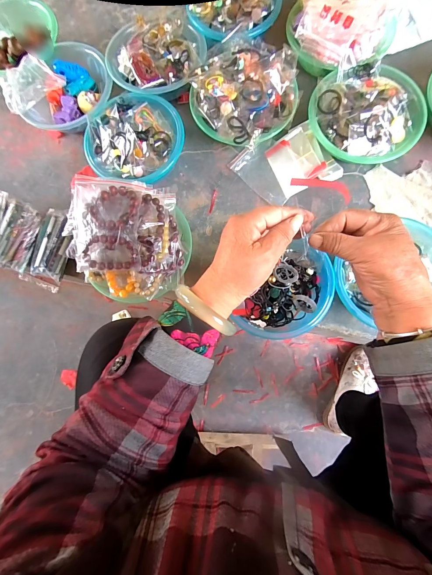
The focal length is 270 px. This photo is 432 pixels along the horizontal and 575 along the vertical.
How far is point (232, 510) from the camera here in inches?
8.13

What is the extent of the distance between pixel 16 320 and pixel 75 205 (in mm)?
575

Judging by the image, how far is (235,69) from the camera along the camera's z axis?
0.576 metres

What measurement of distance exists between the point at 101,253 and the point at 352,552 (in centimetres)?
48.9

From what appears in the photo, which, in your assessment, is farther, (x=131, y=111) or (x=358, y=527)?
(x=131, y=111)

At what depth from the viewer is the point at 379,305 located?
272mm

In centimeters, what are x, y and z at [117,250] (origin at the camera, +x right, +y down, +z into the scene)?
(-17.3, -6.5, 46.9)

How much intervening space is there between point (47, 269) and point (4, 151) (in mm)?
372

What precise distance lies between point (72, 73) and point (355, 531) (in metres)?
0.973

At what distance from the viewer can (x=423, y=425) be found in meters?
0.238

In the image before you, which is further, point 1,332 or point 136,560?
point 1,332

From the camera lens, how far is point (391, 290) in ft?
0.812

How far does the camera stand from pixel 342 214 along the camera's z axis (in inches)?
10.70

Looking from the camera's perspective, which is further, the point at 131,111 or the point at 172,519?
the point at 131,111

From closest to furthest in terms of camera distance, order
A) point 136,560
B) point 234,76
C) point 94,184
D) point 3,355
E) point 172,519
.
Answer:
point 136,560
point 172,519
point 94,184
point 234,76
point 3,355

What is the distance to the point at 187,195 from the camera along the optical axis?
651 millimetres

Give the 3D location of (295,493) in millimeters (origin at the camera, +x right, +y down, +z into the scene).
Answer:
(69, 179, 232)

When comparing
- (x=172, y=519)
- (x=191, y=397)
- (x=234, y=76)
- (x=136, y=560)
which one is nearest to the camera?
(x=136, y=560)

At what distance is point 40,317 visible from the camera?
0.826 metres

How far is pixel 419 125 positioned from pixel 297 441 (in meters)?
0.801

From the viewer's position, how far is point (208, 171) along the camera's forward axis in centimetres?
65.4

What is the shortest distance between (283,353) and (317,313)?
0.903 feet

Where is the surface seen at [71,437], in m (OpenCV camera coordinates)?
(-0.130, 0.135, 0.241)
